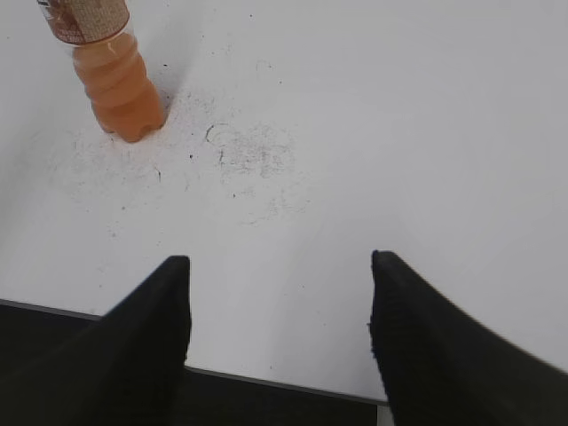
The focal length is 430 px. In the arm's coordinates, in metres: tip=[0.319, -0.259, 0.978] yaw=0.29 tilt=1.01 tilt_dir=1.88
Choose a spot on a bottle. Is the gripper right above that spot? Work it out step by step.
Bottle: at (93, 27)
Going straight down, the gripper lands at: (287, 405)
Error right in the image ≈ -0.127 m
Error up in the image ≈ 0.221 m
Image right, in the arm's axes = (cos(yaw), sin(yaw)) = (cos(0.29), sin(0.29)) = (0.958, 0.286)
Image up, in the arm's axes = (-sin(yaw), cos(yaw)) = (-0.286, 0.958)
Move = error right × image right + error up × image up = -0.127 × (0.958, 0.286) + 0.221 × (-0.286, 0.958) = (-0.185, 0.175) m
Goal = tip + move = (0.319, -0.259) + (-0.185, 0.175) = (0.134, -0.084) m
Distance to move = √((-0.185)² + 0.175²) = 0.255 m
Lined up (within 0.02 m)? 0.255 ≥ 0.02, so no
